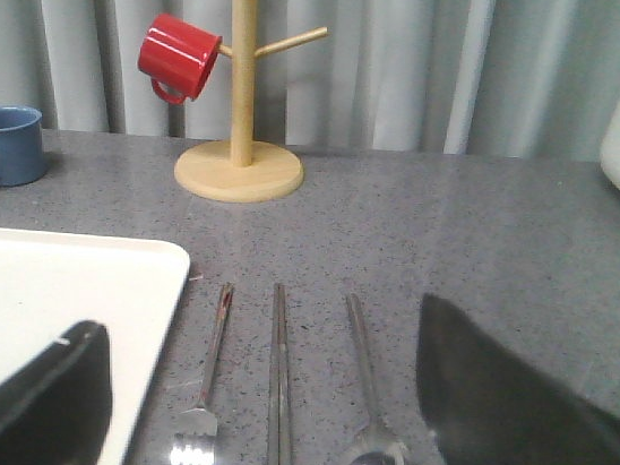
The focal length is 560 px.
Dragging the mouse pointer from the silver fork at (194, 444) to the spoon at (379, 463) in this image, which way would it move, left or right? right
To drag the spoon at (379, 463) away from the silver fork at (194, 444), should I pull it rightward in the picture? yes
